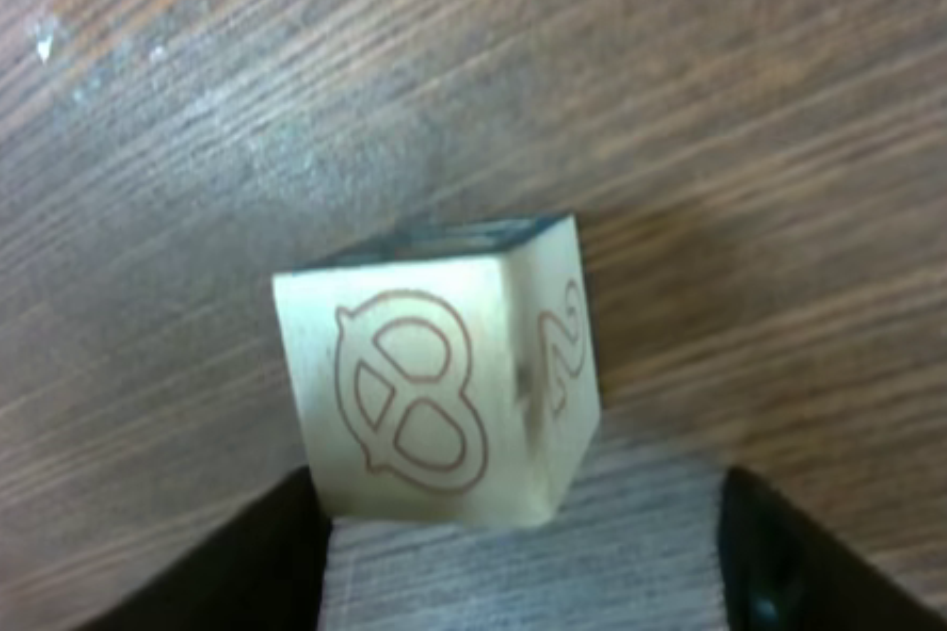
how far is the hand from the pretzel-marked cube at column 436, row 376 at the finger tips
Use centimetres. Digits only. 3.2
